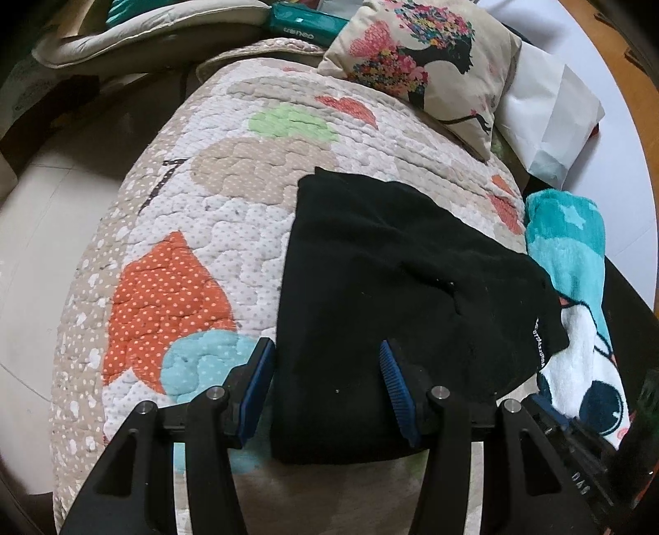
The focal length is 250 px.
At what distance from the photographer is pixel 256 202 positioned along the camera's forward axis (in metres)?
0.171

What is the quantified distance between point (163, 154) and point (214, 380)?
0.644 ft

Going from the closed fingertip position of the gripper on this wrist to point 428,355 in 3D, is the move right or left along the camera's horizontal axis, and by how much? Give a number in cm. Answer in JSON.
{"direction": "right", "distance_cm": 6.3}

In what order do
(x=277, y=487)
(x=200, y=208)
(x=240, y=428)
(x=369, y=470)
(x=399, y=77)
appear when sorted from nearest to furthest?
(x=240, y=428), (x=277, y=487), (x=369, y=470), (x=200, y=208), (x=399, y=77)

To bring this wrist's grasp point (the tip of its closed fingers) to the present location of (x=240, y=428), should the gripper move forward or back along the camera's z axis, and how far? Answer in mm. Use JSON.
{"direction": "back", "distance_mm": 66}

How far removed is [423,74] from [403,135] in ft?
0.462

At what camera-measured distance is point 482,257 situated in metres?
0.233

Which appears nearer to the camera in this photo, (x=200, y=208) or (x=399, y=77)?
(x=200, y=208)

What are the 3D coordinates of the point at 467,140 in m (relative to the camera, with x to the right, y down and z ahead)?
(0.271, -0.266, 0.388)

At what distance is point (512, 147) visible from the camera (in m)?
0.441

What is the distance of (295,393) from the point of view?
114 mm

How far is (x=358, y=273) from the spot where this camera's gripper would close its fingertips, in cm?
4.6

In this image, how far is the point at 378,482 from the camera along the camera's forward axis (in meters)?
0.117

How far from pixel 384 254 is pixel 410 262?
0.021 metres

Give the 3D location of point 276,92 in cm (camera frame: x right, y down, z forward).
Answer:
(-6.5, -23.1, 25.2)

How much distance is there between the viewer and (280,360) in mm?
122

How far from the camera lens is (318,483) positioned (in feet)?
0.352

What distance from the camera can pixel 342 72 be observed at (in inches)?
13.01

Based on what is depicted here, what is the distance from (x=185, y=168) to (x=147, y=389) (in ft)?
0.537

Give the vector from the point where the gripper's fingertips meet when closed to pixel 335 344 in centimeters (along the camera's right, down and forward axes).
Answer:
(0.4, 0.1, 0.2)

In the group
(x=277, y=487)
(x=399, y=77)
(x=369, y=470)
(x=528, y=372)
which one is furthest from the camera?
(x=399, y=77)

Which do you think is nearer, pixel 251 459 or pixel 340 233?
pixel 251 459

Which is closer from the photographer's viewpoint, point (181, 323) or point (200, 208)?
point (181, 323)

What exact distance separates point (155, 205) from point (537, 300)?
0.409 metres

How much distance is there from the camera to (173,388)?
0.346 ft

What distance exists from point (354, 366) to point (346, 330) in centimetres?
2.1

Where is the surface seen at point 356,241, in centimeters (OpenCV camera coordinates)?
(1.8, -2.2, 16.0)
